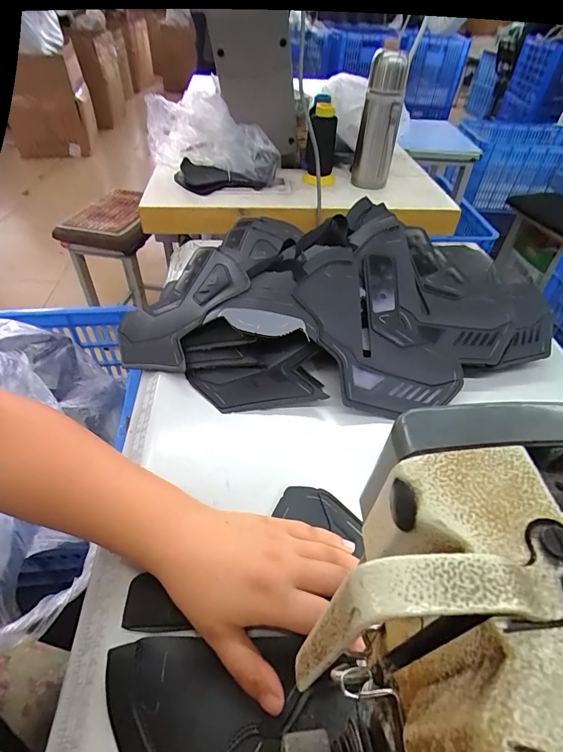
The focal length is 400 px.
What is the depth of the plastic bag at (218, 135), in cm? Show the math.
Edge pixels: (148, 148), (277, 149)
True size ≈ 23.2 cm
Size in the image = √((277 - 148)² + (149 - 148)²) = 129 px
Depth = focal length · true size / size in the image = 400 · 23.2 / 129 = 71.9 cm
